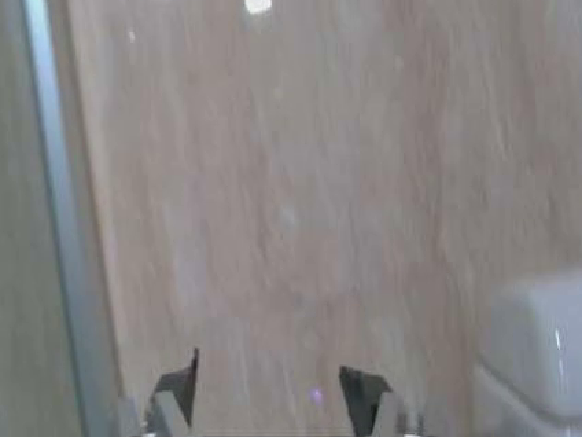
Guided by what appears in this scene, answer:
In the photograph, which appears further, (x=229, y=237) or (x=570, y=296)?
(x=229, y=237)

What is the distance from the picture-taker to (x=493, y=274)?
1.492 feet

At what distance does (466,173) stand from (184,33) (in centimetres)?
30.9

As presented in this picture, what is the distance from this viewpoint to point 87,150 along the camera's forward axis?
0.467 metres

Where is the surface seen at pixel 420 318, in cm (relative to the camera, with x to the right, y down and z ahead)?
(12.0, 7.1, 42.4)

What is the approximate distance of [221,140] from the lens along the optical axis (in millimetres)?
460

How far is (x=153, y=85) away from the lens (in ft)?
1.553

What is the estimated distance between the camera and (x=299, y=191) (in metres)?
0.448

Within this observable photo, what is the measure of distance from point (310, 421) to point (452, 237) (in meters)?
0.188

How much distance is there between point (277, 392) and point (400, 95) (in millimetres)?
249

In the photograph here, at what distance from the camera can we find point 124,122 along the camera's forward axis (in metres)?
0.469

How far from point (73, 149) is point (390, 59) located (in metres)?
0.335

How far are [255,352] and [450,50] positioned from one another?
29.6 centimetres

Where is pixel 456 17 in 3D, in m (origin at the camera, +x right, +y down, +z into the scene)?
(0.164, -0.150, 0.468)

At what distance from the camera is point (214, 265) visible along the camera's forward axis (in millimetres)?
441

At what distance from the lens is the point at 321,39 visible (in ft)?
1.545

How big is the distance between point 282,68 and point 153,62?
0.459 ft

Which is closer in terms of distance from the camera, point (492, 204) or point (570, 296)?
point (570, 296)

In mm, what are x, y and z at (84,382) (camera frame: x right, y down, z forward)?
(-202, 121, 413)

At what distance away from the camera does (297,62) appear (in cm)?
46.9

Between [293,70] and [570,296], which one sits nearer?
[570,296]
